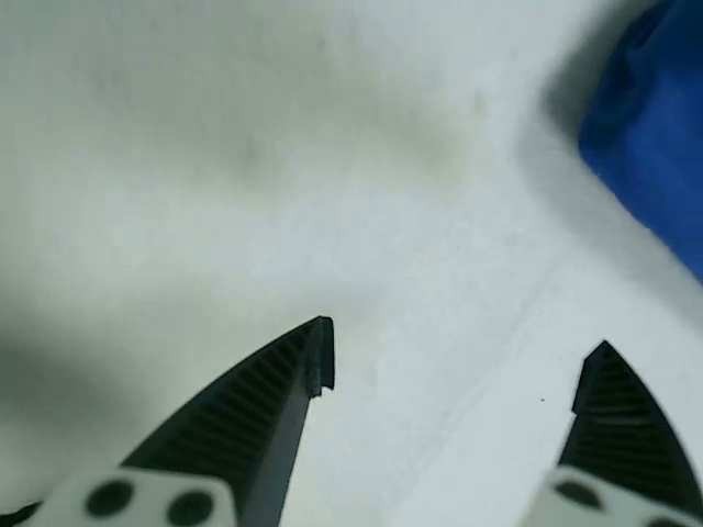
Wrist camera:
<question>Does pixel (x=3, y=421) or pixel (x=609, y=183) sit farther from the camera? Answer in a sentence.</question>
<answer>Comparing pixel (x=3, y=421) with pixel (x=609, y=183), the object at greater depth is pixel (x=3, y=421).</answer>
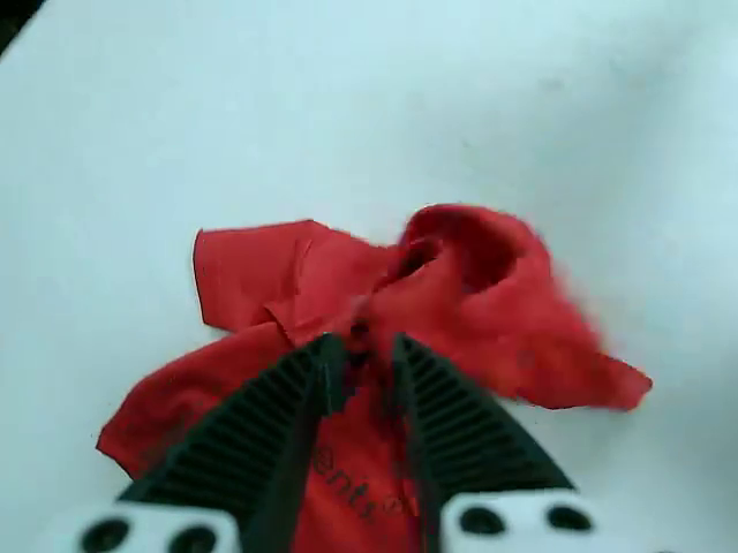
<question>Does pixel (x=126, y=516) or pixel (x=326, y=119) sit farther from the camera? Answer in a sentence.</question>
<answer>Comparing pixel (x=126, y=516) with pixel (x=326, y=119), the object at greater depth is pixel (x=326, y=119).</answer>
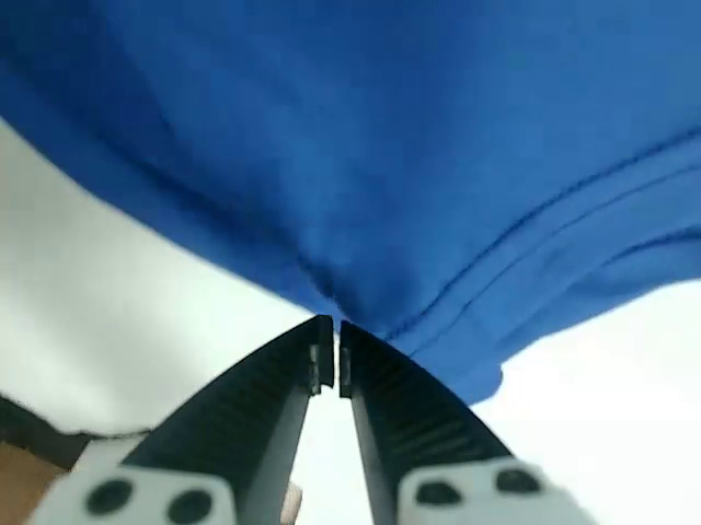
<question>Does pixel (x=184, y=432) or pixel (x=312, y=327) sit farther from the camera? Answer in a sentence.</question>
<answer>Comparing pixel (x=184, y=432) with pixel (x=312, y=327), the object at greater depth is pixel (x=312, y=327).</answer>
